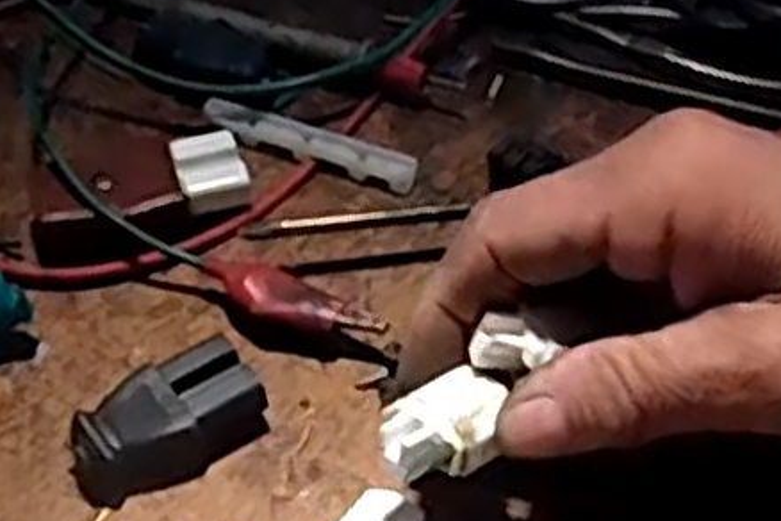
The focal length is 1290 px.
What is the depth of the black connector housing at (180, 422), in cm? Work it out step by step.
Opposite edges: (72, 469), (264, 388)
Real span ≈ 5.2 cm
Span in pixels = √((264 − 72)² + (469 − 388)²) = 208 px
Depth = focal length × real span ÷ span in pixels = 1290 × 5.2 ÷ 208 = 32.2 cm
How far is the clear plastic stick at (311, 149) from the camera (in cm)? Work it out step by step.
Opposite edges: (203, 110), (416, 178)
Real span ≈ 6.6 cm
Span in pixels = √((416 − 203)² + (178 − 110)²) = 224 px
Depth = focal length × real span ÷ span in pixels = 1290 × 6.6 ÷ 224 = 38.0 cm
